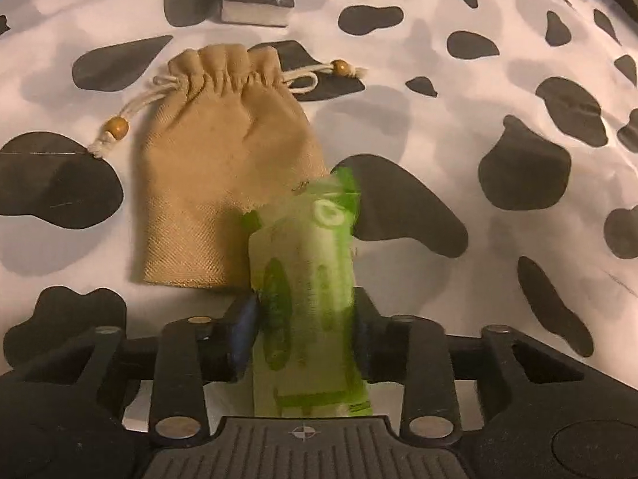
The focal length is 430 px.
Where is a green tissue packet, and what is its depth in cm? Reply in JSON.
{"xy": [305, 373], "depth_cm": 11.9}
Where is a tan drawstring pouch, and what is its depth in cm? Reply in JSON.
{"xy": [231, 144], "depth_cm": 20.8}
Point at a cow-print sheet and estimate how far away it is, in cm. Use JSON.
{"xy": [554, 152], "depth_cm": 25.2}
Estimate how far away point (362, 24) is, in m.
0.298
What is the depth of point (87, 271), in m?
0.168
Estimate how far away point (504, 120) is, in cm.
26.2
